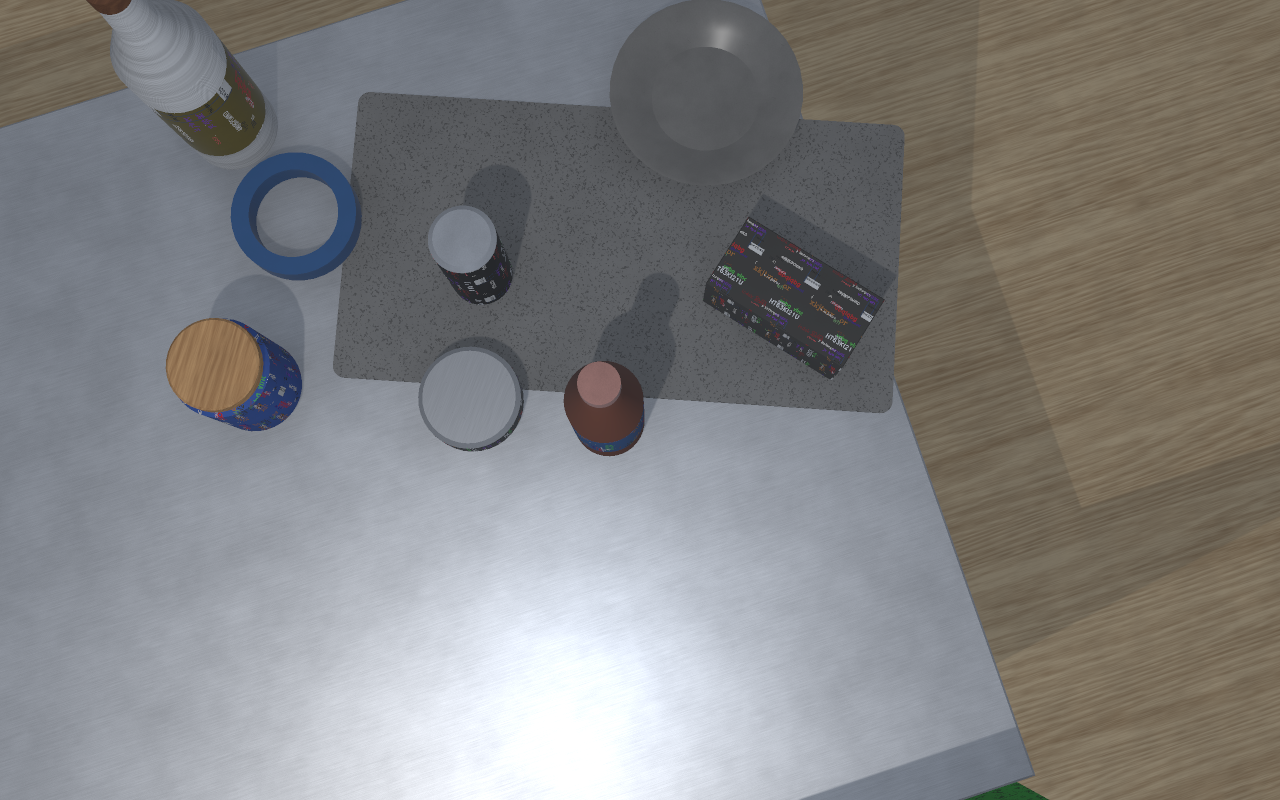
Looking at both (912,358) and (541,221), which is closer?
(541,221)

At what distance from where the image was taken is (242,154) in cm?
120.0

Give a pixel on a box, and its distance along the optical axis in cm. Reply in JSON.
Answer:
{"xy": [791, 298], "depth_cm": 113.3}

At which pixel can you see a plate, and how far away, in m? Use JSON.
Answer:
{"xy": [706, 92], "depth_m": 1.229}

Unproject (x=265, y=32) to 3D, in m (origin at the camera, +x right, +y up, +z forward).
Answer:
(-0.578, 0.567, 2.187)

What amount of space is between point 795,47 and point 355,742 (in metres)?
1.39

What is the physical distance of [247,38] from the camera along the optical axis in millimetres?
2186

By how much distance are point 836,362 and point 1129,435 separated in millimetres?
1128

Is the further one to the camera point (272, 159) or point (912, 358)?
point (912, 358)

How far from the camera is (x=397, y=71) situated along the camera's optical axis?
124.0cm

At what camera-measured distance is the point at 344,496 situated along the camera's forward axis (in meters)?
1.19

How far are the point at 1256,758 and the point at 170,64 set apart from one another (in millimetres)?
1761

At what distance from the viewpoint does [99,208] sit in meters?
1.23

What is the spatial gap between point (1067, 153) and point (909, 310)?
1.131 feet

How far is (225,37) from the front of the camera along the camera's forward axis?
2187 millimetres

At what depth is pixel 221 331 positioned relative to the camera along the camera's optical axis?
1.08 m

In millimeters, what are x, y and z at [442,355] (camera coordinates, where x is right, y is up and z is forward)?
(-164, 37, 1174)

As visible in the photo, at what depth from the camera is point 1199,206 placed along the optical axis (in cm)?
214.0

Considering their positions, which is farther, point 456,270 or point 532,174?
point 532,174
